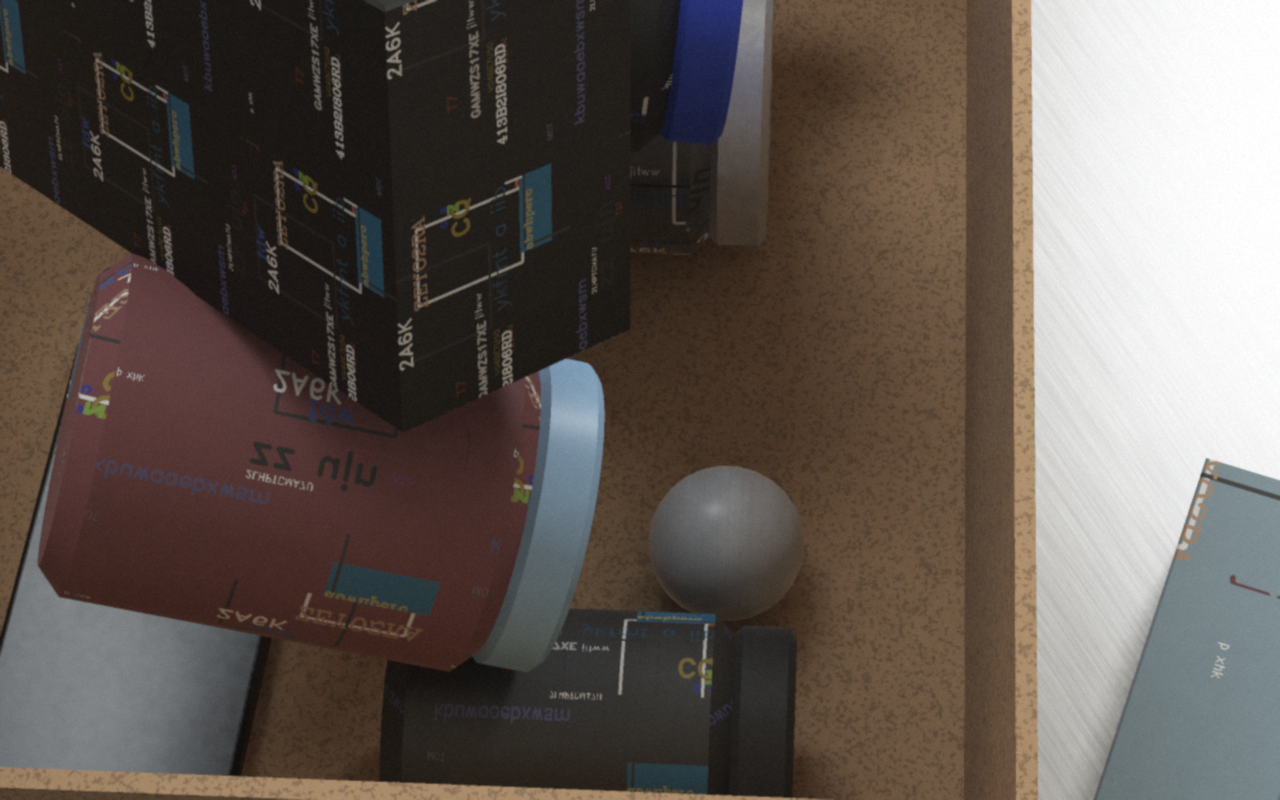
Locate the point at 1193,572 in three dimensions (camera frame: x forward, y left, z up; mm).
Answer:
(848, -138, -43)

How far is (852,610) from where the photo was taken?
0.882 m

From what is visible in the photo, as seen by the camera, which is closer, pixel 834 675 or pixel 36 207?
pixel 834 675

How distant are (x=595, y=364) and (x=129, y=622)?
14.5 cm

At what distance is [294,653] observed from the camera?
34.61 inches

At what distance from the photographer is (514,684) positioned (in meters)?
0.801

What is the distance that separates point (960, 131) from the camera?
95.7 cm

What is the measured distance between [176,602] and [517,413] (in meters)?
0.087

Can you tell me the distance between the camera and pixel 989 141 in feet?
2.763

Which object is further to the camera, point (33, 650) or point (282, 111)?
point (33, 650)

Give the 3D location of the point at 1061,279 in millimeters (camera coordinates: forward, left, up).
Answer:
(935, -116, 33)

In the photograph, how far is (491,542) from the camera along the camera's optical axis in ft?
2.457

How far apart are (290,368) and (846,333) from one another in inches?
8.82

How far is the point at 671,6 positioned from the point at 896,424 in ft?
0.529

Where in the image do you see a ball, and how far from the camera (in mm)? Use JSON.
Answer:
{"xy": [726, 543], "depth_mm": 851}

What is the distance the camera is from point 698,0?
31.44 inches

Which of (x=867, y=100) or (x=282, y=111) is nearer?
(x=282, y=111)

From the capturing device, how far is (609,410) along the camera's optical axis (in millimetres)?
914
